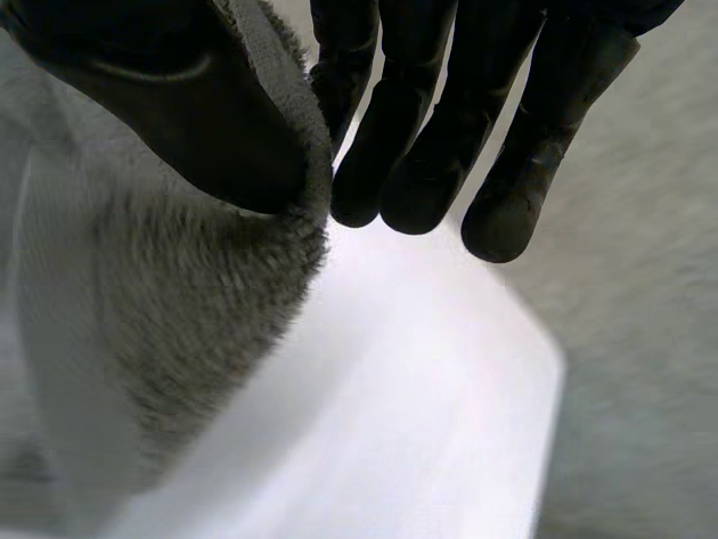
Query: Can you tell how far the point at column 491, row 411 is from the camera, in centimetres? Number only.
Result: 53.4
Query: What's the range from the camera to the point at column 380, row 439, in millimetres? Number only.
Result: 418
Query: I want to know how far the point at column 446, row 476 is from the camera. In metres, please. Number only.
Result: 0.439
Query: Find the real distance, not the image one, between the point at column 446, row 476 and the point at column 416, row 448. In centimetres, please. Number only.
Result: 4.1
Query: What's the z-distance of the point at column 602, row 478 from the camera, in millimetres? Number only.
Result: 789
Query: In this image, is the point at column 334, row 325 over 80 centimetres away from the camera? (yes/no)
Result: no
